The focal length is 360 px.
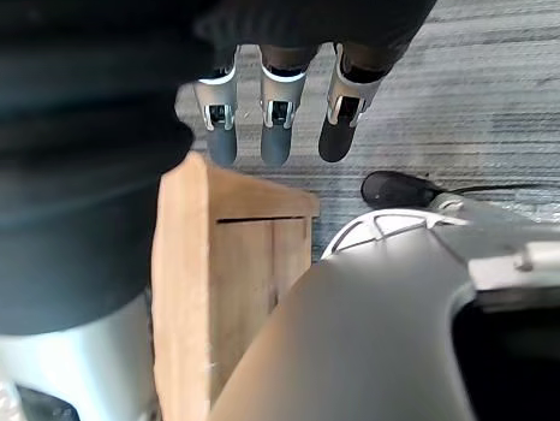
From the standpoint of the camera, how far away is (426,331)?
0.098 m

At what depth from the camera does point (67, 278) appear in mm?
59

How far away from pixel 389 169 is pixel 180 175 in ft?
1.623

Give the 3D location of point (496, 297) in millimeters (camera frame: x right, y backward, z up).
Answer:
(79, -141, -32)

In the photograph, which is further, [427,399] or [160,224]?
[160,224]

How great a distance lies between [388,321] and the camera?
102 mm

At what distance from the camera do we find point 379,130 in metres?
0.677

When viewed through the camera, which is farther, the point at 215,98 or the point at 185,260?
the point at 185,260

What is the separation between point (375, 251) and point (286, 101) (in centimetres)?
7.4

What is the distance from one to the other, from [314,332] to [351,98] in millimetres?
90

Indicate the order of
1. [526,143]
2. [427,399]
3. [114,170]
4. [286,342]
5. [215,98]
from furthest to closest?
[526,143] → [215,98] → [286,342] → [427,399] → [114,170]

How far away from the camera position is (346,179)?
0.691 m

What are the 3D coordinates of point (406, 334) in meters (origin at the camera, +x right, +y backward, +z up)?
(0.033, -0.097, -0.033)

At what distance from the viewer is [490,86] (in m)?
0.638

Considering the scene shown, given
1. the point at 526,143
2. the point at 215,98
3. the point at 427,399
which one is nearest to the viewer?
the point at 427,399

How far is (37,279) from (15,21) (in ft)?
0.128

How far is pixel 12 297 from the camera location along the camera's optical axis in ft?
0.189

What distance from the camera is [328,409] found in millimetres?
81

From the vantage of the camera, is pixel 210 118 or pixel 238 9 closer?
pixel 238 9

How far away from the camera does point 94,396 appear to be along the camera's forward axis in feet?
0.232

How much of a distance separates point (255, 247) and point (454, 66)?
1.689 feet

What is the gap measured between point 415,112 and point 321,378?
25.54 inches

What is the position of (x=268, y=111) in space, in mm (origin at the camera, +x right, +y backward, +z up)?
(-6, -167, 45)
